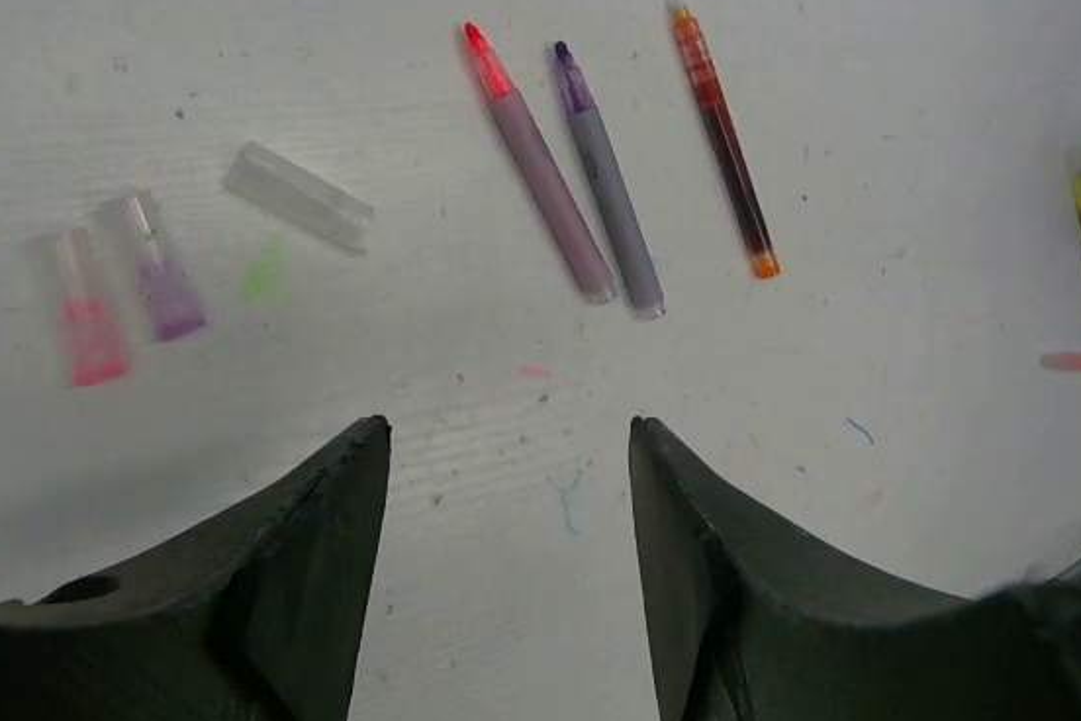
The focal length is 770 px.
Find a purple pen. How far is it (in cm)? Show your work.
Position in the image: (171, 300)
Edges: (122, 197), (186, 334)
Span in pixels = √((186 − 122)² + (334 − 197)²) = 151 px
Actual span ≈ 3.9 cm
Distance from the camera = focal length × actual span / span in pixels = 770 × 3.9 / 151 = 19.9 cm
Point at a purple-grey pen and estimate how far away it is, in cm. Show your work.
Position in the image: (645, 292)
Edges: (558, 42), (653, 318)
Span in pixels = √((653 − 558)² + (318 − 42)²) = 292 px
Actual span ≈ 10.6 cm
Distance from the camera = focal length × actual span / span in pixels = 770 × 10.6 / 292 = 28.0 cm
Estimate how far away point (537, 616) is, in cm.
26.8
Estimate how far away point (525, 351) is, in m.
0.265
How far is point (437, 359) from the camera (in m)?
0.248
